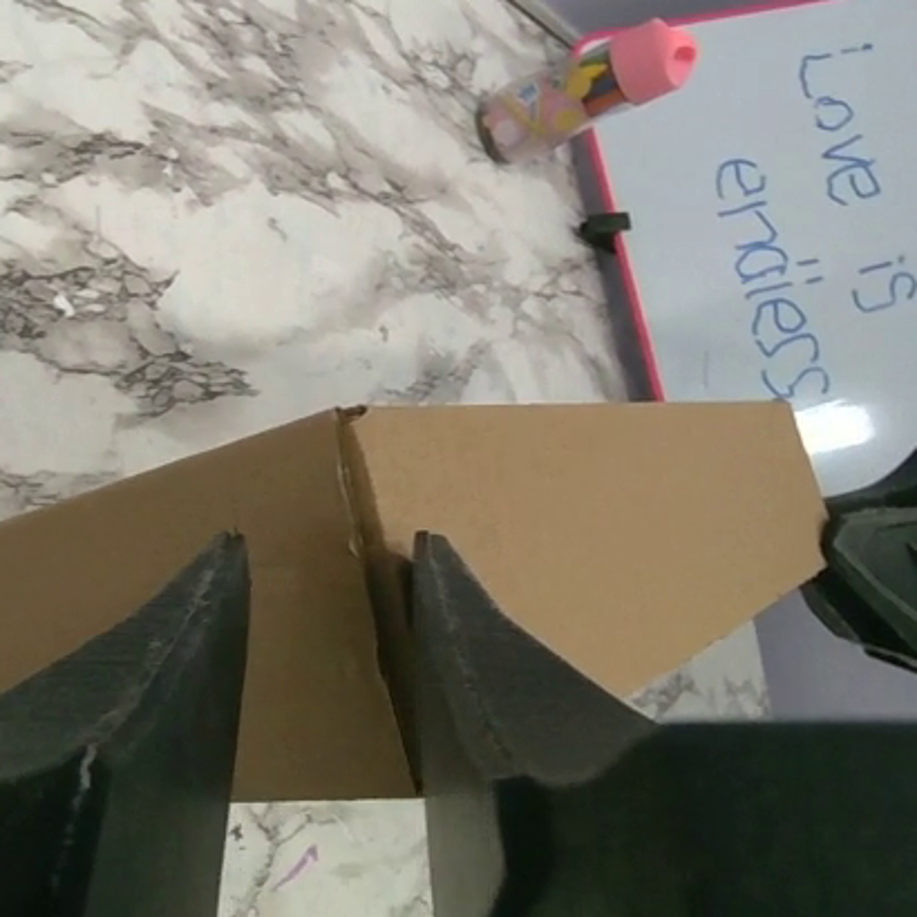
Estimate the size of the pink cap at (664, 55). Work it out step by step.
True span ~ 4.8 cm
Opposite edges: (613, 72), (696, 45)
Span in the image = sqrt((696 - 613)**2 + (72 - 45)**2) = 87 px
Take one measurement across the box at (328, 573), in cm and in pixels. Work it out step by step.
True span ~ 5.9 cm
Opposite edges: (324, 413), (335, 796)
Span in the image = sqrt((335 - 324)**2 + (796 - 413)**2) = 383 px
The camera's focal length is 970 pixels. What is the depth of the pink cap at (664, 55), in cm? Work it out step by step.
Depth = focal length * true span / span in the image = 970 * 4.8 / 87 = 53.5 cm
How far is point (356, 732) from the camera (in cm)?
14.6
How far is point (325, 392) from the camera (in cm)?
43.7
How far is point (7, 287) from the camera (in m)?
0.320
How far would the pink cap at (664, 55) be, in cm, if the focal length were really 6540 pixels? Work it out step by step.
Depth = focal length * true span / span in the image = 6540 * 4.8 / 87 = 360.8 cm
